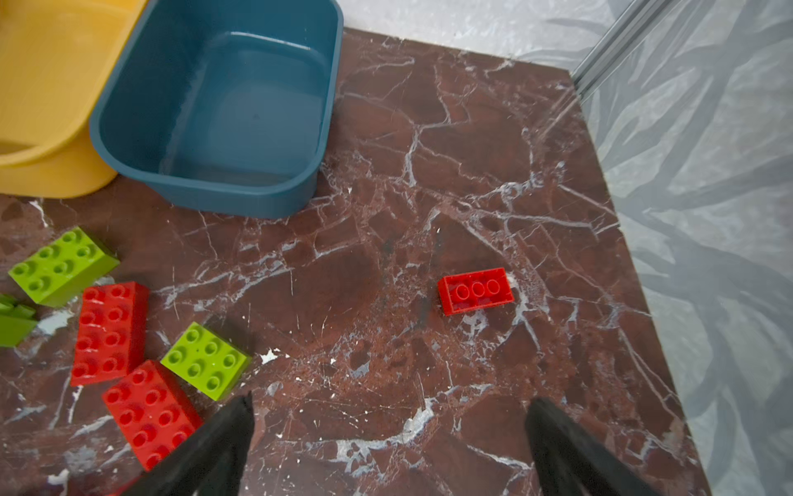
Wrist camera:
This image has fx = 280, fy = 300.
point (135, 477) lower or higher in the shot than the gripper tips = lower
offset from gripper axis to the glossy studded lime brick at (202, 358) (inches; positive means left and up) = (5, -3)
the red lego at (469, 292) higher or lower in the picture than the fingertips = higher
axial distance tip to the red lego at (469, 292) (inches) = 6
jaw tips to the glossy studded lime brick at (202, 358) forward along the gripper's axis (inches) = 4
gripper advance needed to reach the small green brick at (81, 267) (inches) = 5
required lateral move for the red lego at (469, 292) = right
